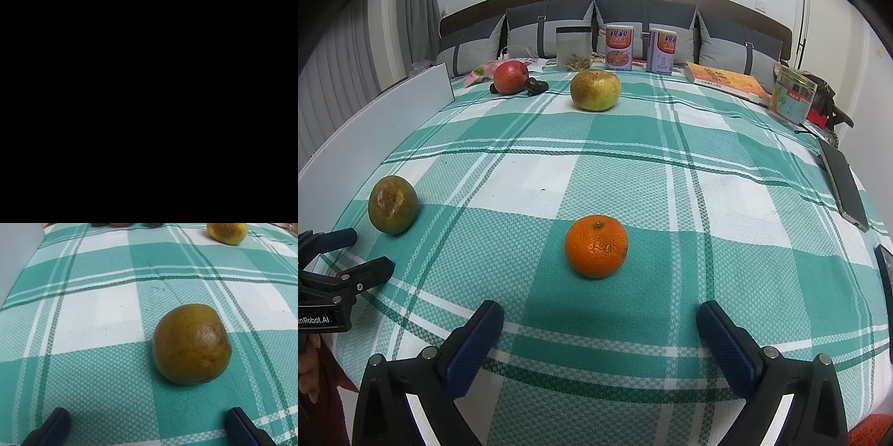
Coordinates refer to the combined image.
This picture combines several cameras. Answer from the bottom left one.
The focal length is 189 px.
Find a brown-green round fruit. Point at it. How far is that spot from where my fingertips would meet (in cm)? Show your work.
Where the fingertips would meet: at (145, 405), depth ≈ 13.1 cm
Brown-green round fruit: at (191, 344), depth ≈ 9.2 cm
Ahead = object depth − fingertip depth = 9.2 − 13.1 = -3.9 cm
Right of the fingertips ≈ 2.3 cm
Down from the fingertips ≈ -4.1 cm
Distance = √(ahead² + right² + down²) = √((-3.9)² + 2.3² + (-4.1)²) = 6.1 cm
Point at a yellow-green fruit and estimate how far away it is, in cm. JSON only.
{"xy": [226, 228], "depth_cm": 21.7}
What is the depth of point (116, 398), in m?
0.117
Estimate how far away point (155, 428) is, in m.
0.106
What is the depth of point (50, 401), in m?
0.116
